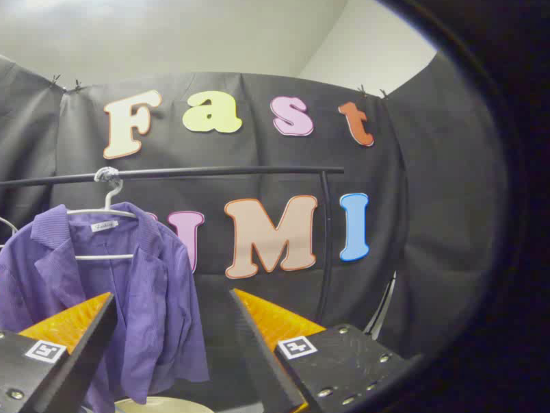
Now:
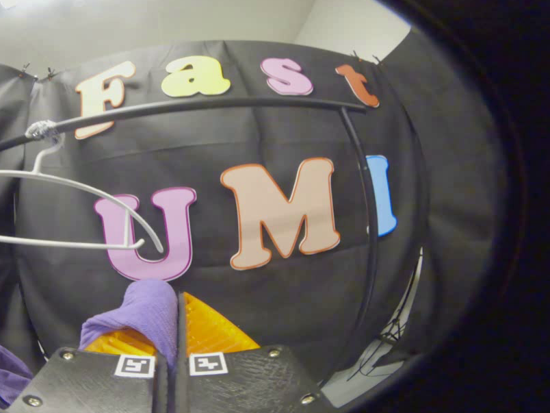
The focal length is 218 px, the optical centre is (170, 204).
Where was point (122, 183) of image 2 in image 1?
[144, 203]
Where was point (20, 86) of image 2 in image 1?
[51, 98]
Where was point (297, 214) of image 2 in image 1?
[281, 239]
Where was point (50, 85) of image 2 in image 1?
[78, 98]
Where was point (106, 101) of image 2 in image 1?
[133, 127]
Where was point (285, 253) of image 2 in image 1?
[269, 269]
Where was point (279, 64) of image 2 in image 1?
[287, 104]
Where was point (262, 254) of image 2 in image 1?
[250, 268]
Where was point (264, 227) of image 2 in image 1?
[254, 247]
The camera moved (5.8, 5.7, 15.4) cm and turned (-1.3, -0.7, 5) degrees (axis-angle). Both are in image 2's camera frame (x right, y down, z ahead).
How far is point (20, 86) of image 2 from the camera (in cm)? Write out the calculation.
Match in image 1: (51, 98)
Lens distortion: too large to triangulate
Estimated depth ≈ 67.3 cm
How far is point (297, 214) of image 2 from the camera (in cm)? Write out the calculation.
Match in image 1: (281, 239)
Lens distortion: too large to triangulate
Estimated depth ≈ 52.3 cm
